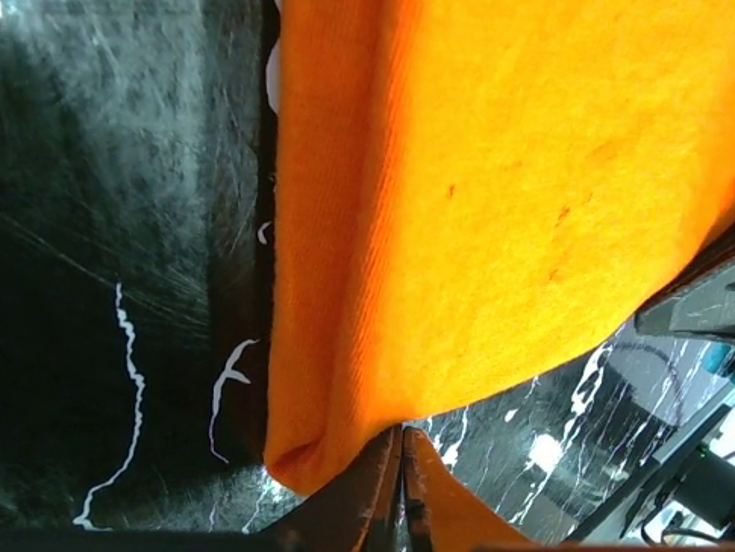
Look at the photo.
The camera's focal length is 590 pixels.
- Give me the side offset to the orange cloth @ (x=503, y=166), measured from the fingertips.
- 0.8 inches right
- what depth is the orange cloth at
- 4.2 inches
